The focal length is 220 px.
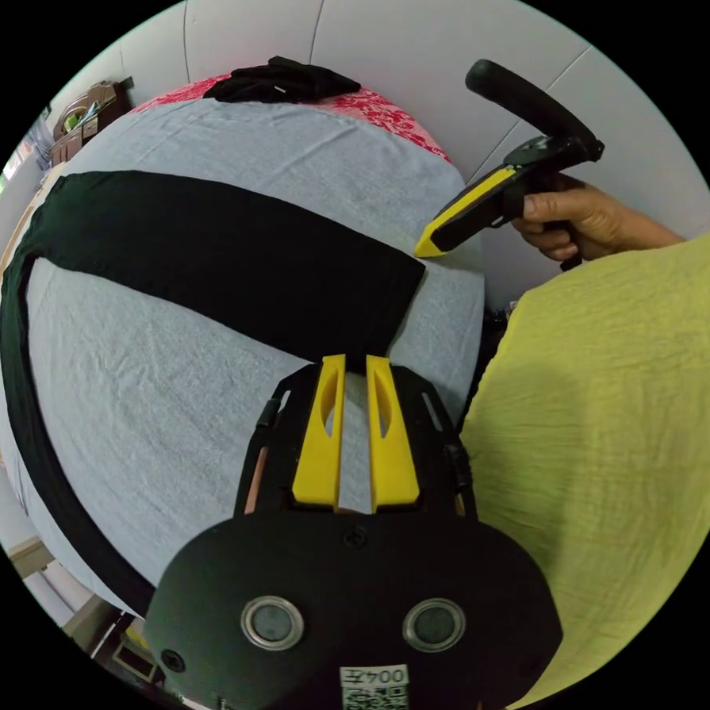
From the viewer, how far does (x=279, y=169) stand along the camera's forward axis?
244 millimetres

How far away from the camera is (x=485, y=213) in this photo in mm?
166

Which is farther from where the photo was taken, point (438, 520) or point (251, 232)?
point (251, 232)

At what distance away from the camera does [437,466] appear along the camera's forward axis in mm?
68

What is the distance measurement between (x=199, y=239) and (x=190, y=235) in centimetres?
1.6

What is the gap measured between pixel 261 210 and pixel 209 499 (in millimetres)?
321

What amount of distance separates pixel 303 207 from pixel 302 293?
0.407 ft

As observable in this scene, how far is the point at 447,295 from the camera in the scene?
0.260m

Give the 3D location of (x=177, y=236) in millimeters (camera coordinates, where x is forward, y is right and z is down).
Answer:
(195, -214, -146)

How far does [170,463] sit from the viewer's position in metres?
0.163

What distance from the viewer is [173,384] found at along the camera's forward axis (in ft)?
0.585

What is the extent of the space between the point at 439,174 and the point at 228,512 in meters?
0.578

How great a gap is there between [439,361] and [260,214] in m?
0.268

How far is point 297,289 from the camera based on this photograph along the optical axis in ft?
0.701

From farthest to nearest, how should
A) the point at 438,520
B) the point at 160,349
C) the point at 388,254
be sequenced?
1. the point at 388,254
2. the point at 160,349
3. the point at 438,520

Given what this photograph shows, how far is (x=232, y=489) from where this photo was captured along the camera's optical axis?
0.172 meters

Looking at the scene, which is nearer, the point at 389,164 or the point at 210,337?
the point at 210,337

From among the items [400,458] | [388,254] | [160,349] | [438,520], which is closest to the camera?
[438,520]

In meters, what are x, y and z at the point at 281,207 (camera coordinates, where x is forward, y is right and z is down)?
(0.224, -0.088, -0.176)

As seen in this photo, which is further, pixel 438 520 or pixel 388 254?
pixel 388 254

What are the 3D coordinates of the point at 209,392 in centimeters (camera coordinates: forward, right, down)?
(18.6, -14.1, 3.5)

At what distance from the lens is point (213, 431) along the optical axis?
0.180m

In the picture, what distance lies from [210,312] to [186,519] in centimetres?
22.3
